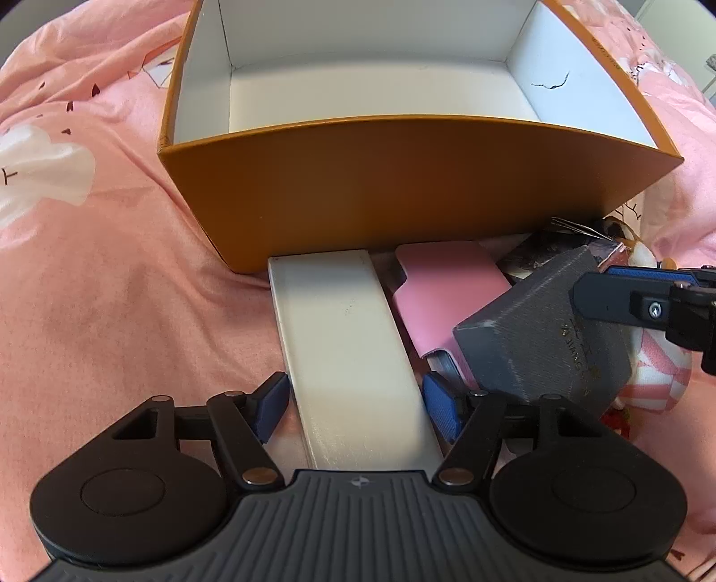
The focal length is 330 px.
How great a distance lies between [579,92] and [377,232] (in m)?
0.235

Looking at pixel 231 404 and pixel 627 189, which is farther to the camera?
pixel 627 189

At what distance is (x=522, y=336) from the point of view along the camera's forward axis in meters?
0.108

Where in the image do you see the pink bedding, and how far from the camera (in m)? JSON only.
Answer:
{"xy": [112, 278], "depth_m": 0.133}

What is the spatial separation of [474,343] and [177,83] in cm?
15.6

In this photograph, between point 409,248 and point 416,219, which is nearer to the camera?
point 416,219

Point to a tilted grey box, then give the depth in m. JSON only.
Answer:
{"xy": [542, 331], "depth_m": 0.110}

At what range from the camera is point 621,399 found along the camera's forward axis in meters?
0.141

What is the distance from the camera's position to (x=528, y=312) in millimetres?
111

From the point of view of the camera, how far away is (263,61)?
24.2cm

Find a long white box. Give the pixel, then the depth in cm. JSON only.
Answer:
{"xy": [347, 340], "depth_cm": 16.0}

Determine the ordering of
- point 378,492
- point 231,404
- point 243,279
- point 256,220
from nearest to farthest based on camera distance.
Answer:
point 378,492 → point 231,404 → point 256,220 → point 243,279

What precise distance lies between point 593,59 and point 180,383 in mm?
368

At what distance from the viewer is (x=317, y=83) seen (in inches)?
9.64

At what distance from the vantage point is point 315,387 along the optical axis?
5.75 inches

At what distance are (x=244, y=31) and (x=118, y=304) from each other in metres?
0.243

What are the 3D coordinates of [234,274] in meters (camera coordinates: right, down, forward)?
(-0.073, -0.015, 0.186)

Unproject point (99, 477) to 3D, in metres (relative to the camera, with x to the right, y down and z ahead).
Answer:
(-0.054, 0.037, 0.046)

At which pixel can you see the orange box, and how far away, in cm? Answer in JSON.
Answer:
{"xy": [402, 188], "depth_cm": 13.9}

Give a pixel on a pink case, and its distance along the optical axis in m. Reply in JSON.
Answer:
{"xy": [441, 286], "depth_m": 0.174}

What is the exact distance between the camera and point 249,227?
142 millimetres

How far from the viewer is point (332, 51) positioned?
25.1 centimetres
